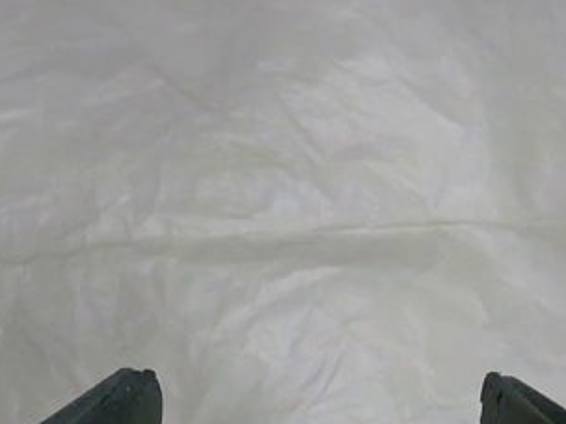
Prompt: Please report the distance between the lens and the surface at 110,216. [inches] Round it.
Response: around 13 in

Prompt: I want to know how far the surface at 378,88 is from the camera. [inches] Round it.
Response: around 15 in

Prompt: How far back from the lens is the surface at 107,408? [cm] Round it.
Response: around 12 cm

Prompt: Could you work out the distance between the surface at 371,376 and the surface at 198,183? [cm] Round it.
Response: around 12 cm

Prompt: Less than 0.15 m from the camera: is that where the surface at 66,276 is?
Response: no

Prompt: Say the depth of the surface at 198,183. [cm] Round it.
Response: around 35 cm

